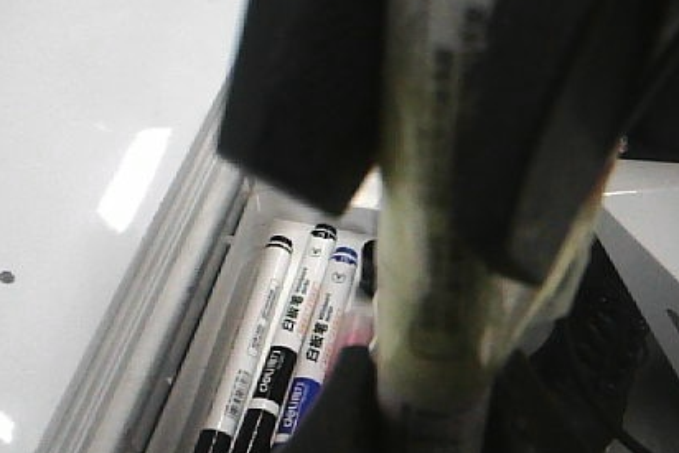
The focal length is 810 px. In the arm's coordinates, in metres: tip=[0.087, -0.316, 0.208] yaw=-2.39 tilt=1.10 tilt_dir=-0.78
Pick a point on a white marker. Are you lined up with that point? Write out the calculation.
White marker: pixel (432, 312)
Where the gripper would land if it went straight down: (429, 408)
Offset right in the picture ≈ 0.002 m
Offset up in the picture ≈ -0.006 m (measured parallel to the ground, though from here the point appears above the landing spot)
Picture right, in the arm's axes = (cos(yaw), sin(yaw)) = (cos(-2.39), sin(-2.39)) = (-0.731, -0.683)
Picture up, in the arm's axes = (-sin(yaw), cos(yaw)) = (0.683, -0.731)
Move = offset right × picture right + offset up × picture up = 0.002 × (-0.731, -0.683) + (-0.006) × (0.683, -0.731) = (-0.006, 0.003) m
Target = tip + move = (0.087, -0.316) + (-0.006, 0.003) = (0.081, -0.313) m
Length of the move = √((-0.006)² + 0.003²) = 0.007 m
Lined up (within 0.02 m)? 0.007 < 0.02, so yes
